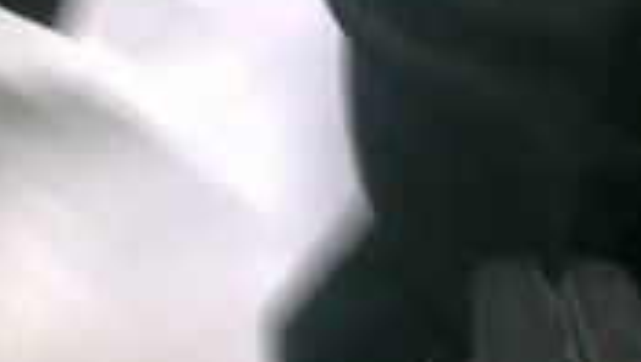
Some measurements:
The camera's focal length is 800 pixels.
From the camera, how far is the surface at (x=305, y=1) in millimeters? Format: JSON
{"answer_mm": 258}
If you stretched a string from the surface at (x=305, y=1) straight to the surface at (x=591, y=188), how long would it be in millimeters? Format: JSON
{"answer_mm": 139}
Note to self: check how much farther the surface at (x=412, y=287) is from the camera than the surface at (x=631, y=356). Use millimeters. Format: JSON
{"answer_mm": 70}
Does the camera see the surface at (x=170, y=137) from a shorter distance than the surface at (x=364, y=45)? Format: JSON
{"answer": false}
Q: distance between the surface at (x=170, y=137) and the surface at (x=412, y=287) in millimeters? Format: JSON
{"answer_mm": 109}
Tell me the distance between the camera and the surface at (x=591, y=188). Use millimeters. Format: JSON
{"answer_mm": 142}
